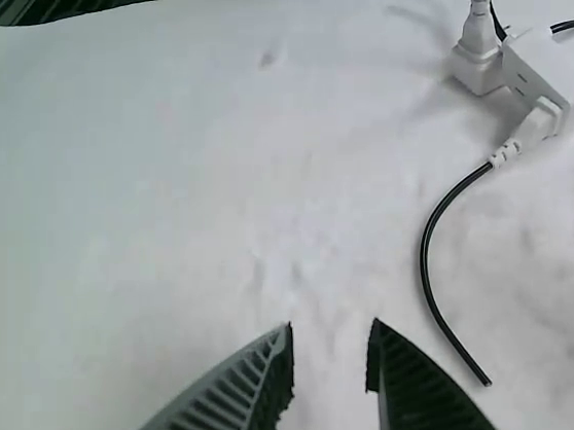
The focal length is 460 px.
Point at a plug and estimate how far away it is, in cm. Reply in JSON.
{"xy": [476, 51], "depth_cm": 25.3}
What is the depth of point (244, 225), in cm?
26.0
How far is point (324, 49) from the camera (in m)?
0.332
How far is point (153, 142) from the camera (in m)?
0.321
